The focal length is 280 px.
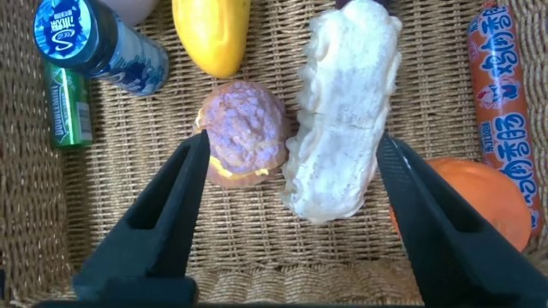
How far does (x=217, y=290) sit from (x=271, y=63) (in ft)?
0.62

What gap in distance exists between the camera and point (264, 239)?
0.23m

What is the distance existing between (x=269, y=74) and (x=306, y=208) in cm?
11.8

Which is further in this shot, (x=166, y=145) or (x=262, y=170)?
(x=166, y=145)

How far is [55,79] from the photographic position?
232 millimetres

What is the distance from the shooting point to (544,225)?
19.9 centimetres

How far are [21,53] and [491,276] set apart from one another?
1.035 ft

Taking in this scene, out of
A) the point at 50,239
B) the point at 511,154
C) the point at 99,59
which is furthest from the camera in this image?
the point at 50,239

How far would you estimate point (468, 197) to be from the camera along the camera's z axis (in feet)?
0.51

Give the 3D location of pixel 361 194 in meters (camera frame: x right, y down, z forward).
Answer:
(0.063, 0.027, 0.196)

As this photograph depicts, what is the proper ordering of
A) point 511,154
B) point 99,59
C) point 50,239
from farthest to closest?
point 50,239 > point 511,154 > point 99,59

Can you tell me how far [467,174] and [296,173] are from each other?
100 mm

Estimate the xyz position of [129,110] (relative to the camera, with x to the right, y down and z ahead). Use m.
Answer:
(-0.127, -0.041, 0.247)

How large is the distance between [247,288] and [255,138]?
0.11 meters

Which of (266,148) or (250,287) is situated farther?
(250,287)

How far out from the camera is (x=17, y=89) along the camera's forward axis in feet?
0.70

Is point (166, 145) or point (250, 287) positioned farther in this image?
point (166, 145)

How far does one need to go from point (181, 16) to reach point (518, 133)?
0.816 ft

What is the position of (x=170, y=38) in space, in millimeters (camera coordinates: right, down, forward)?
(-90, -105, 245)

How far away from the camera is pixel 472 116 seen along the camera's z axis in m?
0.22

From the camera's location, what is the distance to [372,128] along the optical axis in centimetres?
17.7

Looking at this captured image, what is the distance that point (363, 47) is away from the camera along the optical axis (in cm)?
15.9

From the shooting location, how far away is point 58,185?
0.795 feet
